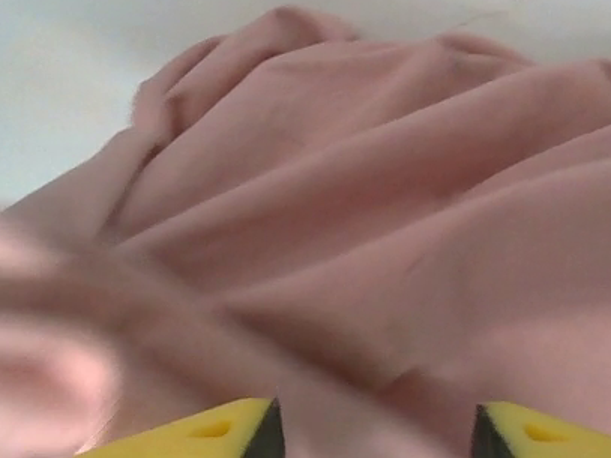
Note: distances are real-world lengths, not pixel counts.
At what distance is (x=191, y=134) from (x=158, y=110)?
4.0 centimetres

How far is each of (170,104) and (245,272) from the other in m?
0.11

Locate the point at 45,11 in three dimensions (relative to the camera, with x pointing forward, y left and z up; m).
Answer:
(0.450, 0.190, 0.160)

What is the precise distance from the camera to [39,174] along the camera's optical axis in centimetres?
41.6

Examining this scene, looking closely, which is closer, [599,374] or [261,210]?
[599,374]

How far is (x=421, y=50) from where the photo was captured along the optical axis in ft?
0.79

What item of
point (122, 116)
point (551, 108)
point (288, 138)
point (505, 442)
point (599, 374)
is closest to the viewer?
point (505, 442)

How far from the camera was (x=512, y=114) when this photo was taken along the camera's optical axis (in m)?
0.22

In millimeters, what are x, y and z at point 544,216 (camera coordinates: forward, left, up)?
(189, -79, 4)

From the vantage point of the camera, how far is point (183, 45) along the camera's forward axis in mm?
376

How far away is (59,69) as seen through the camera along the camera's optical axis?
430mm

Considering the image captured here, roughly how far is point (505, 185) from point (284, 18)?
0.478 ft

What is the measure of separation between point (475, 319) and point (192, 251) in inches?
4.35

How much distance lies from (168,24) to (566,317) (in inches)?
12.09

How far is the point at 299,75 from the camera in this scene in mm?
265

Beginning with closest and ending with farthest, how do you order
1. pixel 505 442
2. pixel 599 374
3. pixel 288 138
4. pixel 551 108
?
pixel 505 442 < pixel 599 374 < pixel 551 108 < pixel 288 138

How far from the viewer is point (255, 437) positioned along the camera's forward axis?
0.264 feet

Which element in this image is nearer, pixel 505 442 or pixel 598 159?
pixel 505 442

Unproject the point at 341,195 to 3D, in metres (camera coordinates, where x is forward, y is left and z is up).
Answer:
(0.234, -0.015, 0.013)

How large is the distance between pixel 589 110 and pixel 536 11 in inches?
3.27

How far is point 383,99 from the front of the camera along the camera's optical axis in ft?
0.79

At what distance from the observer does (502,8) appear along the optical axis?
27.7 cm

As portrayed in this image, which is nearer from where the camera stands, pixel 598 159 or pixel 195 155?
pixel 598 159
